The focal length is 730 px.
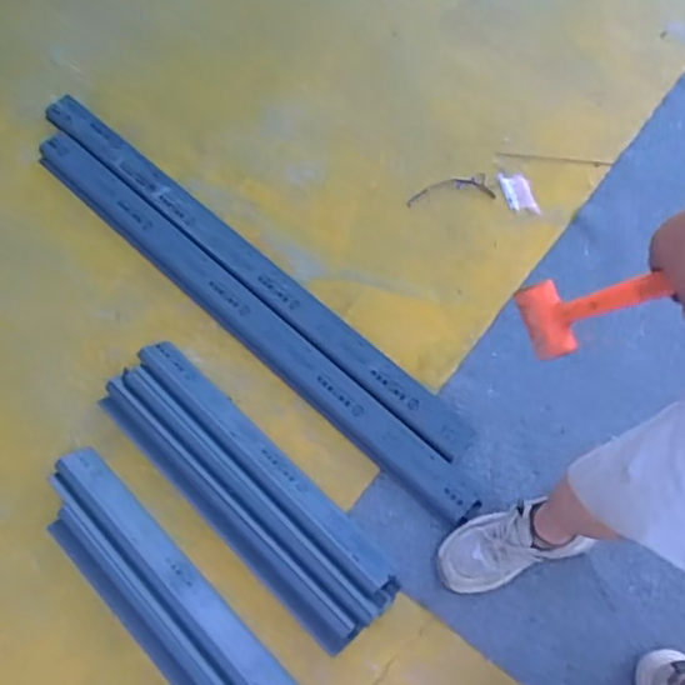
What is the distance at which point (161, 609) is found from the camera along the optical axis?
3.812 feet

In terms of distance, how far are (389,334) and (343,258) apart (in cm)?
20.4

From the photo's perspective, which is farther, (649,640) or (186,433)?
(186,433)

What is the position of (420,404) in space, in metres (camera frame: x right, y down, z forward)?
(0.143, 0.113, 1.328)

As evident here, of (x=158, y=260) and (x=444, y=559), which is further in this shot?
(x=158, y=260)

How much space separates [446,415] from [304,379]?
0.886 ft

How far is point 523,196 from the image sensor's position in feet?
5.130

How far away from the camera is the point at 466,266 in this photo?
149.4 cm

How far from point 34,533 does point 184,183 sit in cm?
75.6

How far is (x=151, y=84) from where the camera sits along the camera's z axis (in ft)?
6.984

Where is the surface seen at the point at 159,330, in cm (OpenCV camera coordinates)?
(-35.7, -2.3, 141.8)

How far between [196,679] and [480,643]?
45.0cm

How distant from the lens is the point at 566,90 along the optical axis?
66.31 inches

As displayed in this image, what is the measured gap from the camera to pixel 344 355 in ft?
4.495

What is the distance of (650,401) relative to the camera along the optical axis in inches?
51.44

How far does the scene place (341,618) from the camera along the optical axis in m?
1.169

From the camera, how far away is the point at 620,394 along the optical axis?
1.315 metres

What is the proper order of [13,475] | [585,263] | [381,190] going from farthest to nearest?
[381,190], [585,263], [13,475]

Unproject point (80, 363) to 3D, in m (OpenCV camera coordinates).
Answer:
(-0.501, 0.039, 1.392)

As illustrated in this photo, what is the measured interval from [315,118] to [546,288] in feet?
3.377

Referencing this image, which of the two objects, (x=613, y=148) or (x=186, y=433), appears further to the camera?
(x=613, y=148)

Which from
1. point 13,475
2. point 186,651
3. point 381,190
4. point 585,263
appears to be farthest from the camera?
point 381,190

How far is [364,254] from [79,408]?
2.090ft
